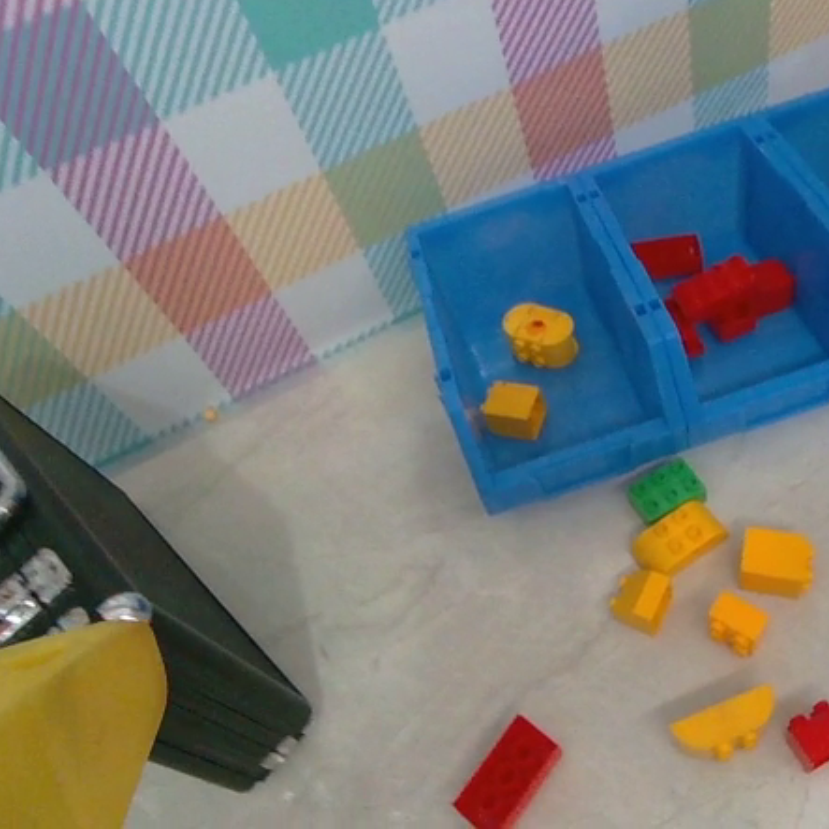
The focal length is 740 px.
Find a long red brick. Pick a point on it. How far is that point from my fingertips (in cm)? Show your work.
Where the fingertips would meet: pixel (527, 660), depth ≈ 9.3 cm
Long red brick: pixel (508, 771), depth ≈ 43.0 cm
Ahead = object depth - fingertip depth = 43.0 - 9.3 = 33.7 cm
Right of the fingertips ≈ -0.8 cm
Down from the fingertips ≈ 19.4 cm
Total distance = √(ahead² + right² + down²) = √(33.7² + (-0.8)² + 19.4²) = 38.9 cm
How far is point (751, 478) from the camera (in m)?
0.54
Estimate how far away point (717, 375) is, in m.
0.59
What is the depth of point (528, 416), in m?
0.57
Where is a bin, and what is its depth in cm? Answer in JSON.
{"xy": [569, 465], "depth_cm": 51.0}
